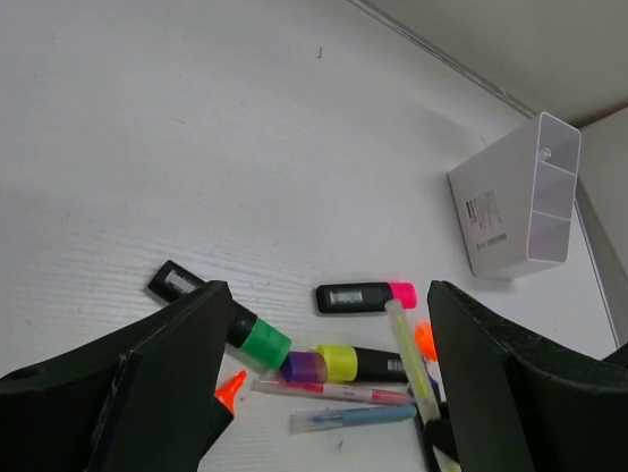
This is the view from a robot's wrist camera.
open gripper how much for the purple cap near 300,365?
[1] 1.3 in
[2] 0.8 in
2
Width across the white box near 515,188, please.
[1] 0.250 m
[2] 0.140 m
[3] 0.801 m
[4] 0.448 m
2
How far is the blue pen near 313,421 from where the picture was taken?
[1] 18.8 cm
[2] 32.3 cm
2
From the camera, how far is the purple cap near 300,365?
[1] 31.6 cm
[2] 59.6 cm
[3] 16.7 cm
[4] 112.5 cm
1
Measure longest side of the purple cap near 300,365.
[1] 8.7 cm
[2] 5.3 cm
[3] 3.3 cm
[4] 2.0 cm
3
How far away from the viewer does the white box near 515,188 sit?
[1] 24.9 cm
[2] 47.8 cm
2
